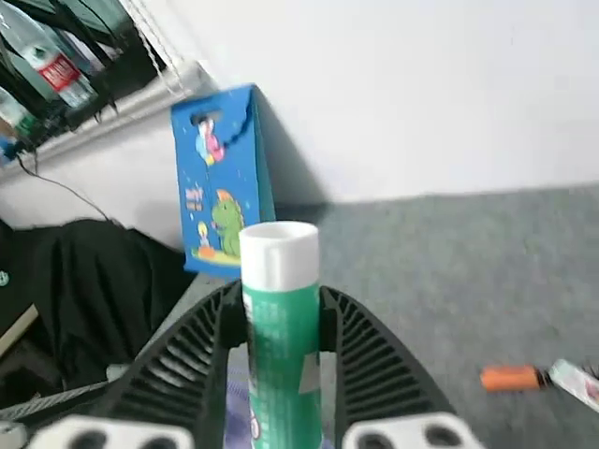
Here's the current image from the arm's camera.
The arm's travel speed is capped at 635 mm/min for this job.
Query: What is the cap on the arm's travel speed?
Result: 635 mm/min
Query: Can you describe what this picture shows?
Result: A black ribbed gripper is at a green cylindrical object with a white top, over a grey surface with a blue cartoon-decorated bag, black fabric and an orange item around it, against a white wall.
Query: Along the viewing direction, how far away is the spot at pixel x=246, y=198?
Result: 63.4 centimeters.
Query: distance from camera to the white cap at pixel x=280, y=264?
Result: 11.3 centimeters.
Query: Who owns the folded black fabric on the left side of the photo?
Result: Can't tell from the photo.
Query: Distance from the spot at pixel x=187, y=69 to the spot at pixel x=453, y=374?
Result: 52.3 centimeters.
